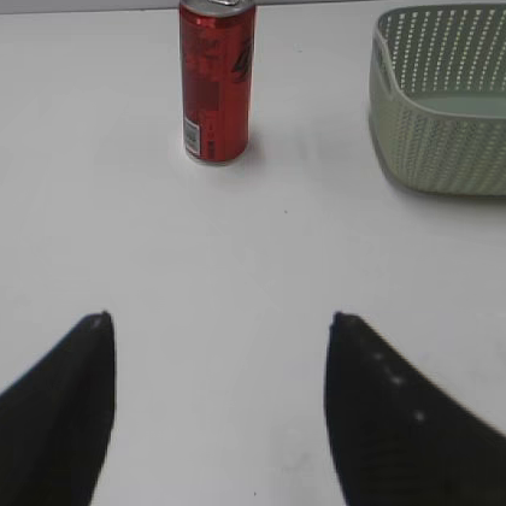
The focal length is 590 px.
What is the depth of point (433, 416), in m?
0.08
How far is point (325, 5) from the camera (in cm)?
69.8
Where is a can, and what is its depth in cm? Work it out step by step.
Location: (216, 70)
Opposite edges: (182, 69), (251, 69)
Span in the image = 251 - 182 = 69 px
Real span ≈ 5.1 cm
Depth = focal length · real span / span in the image = 590 · 5.1 / 69 = 43.6 cm
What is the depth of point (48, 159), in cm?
50.6
